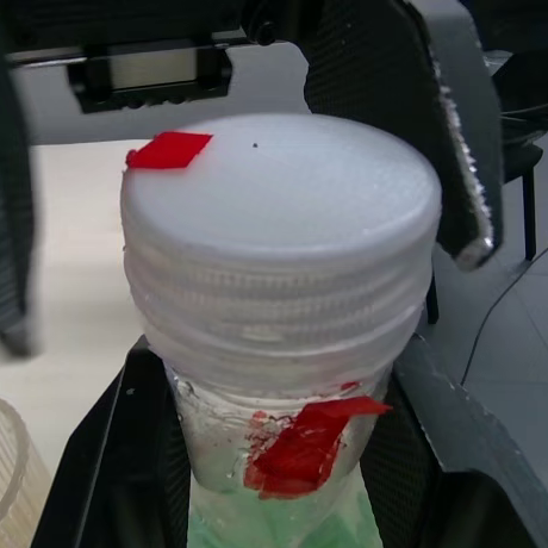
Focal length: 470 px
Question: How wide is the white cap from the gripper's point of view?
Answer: I'd say 35 mm.

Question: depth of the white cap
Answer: The camera is 49 mm from the white cap.

